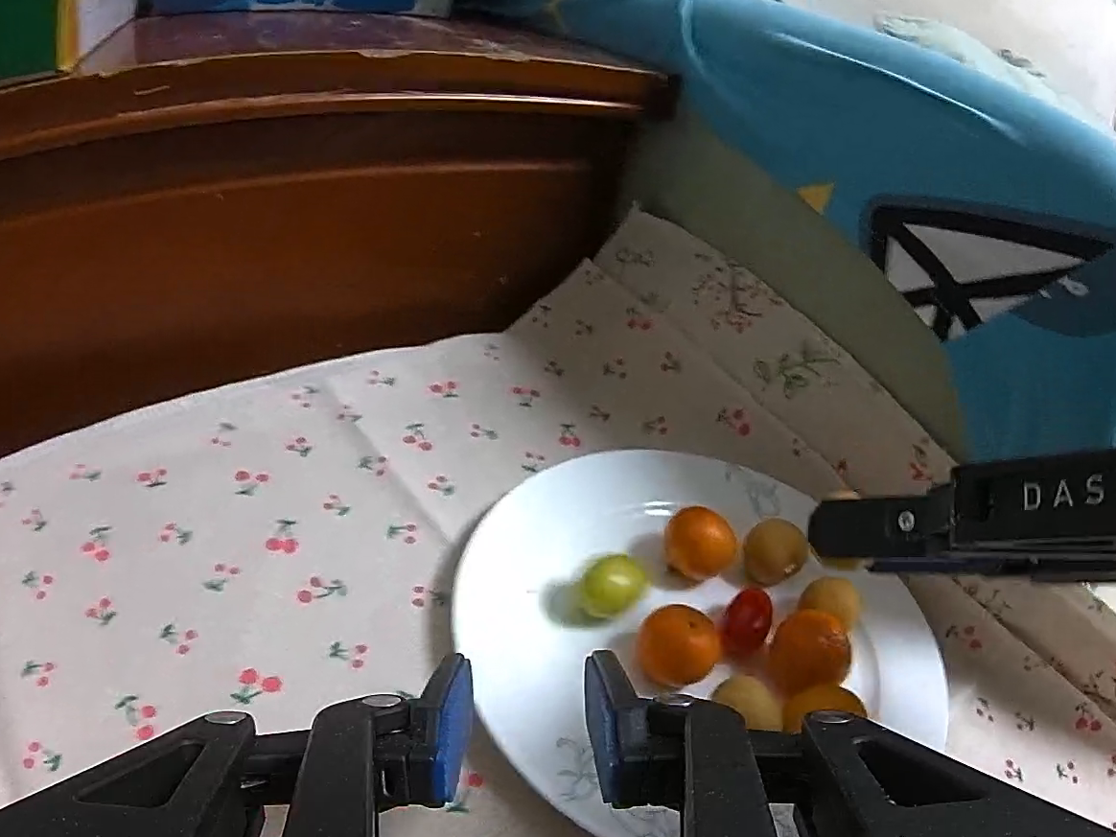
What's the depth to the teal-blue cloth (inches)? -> 9.7
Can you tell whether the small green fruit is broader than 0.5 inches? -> Yes.
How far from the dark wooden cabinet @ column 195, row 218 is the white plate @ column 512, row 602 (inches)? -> 8.6
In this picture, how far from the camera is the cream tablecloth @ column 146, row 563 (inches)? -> 9.6
